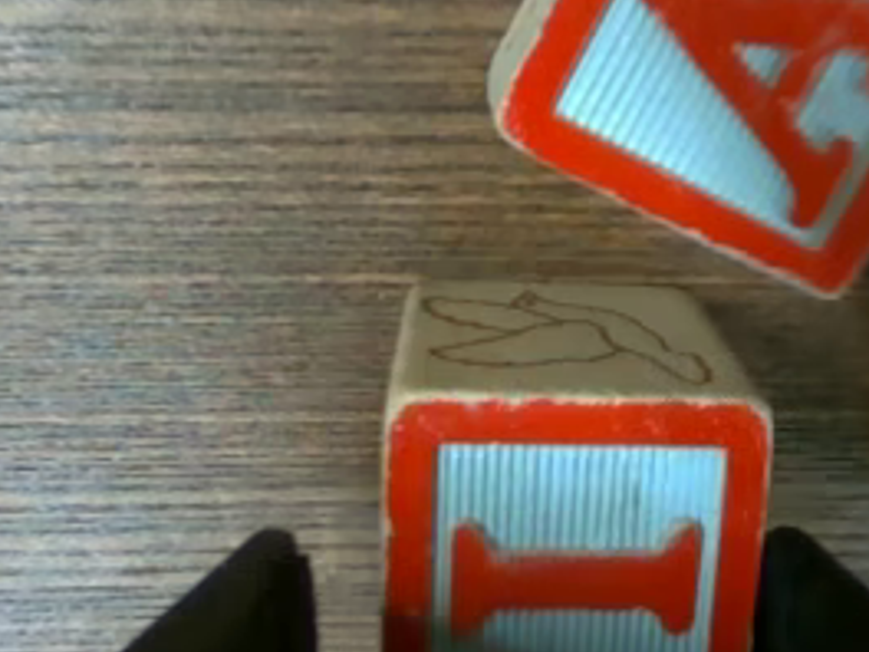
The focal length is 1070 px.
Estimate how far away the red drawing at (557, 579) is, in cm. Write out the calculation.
Actual size ~ 1.9 cm
Opposite edges: (452, 579), (696, 579)
Apparent size = 696 - 452 = 244 px
Depth = focal length * actual size / apparent size = 1070 * 1.9 / 244 = 8.3 cm
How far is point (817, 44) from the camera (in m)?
0.075
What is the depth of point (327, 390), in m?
0.110
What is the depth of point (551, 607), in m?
0.083
